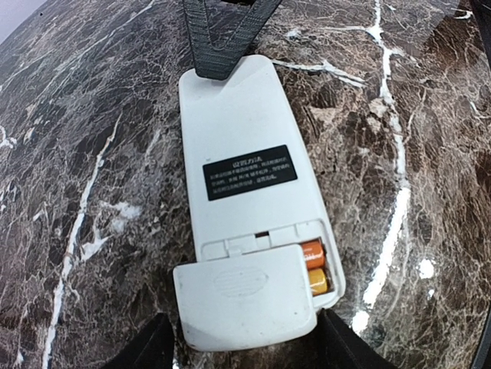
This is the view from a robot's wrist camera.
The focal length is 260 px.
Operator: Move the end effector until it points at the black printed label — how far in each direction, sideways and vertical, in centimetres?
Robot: 0.6 to the right, 4.9 up
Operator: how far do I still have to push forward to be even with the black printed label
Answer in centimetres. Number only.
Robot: 3.8
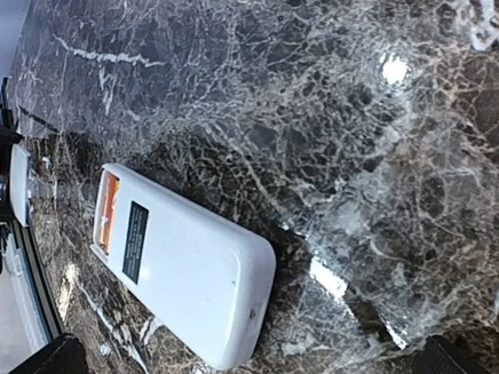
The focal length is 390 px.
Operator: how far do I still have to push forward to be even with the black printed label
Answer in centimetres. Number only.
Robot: 8.5
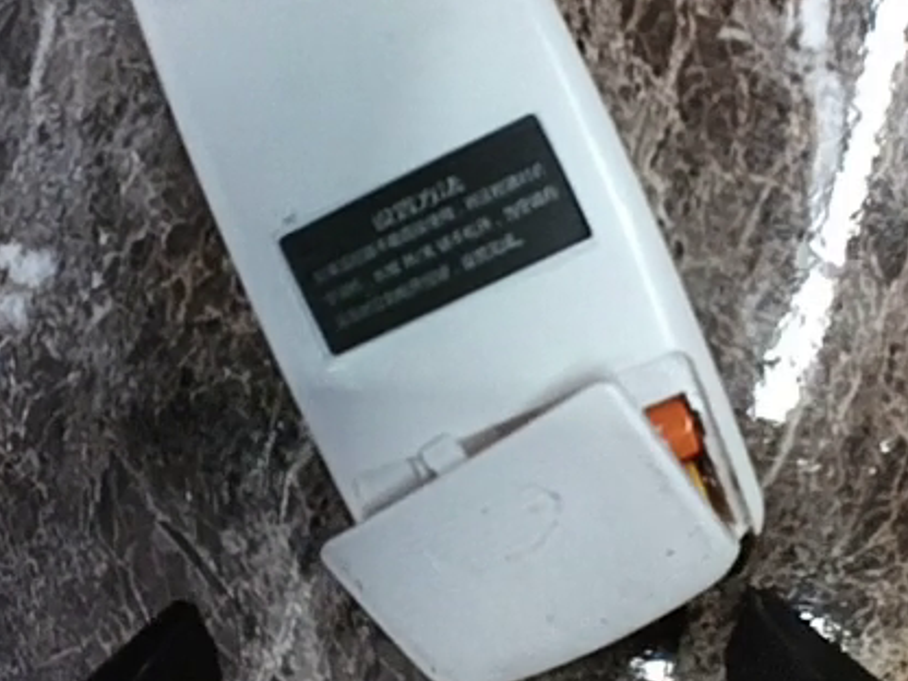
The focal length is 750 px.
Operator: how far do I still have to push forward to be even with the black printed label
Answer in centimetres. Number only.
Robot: 2.3
